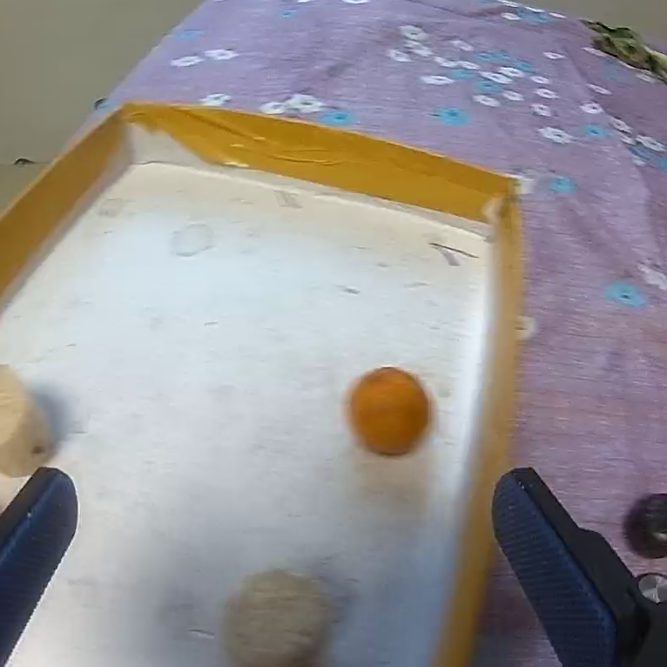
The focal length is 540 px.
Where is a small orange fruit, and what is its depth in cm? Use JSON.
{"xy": [389, 406], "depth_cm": 18.2}
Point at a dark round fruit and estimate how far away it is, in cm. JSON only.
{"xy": [656, 520], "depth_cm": 15.6}
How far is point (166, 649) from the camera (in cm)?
15.1
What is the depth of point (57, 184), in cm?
25.6
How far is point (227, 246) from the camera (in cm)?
26.8
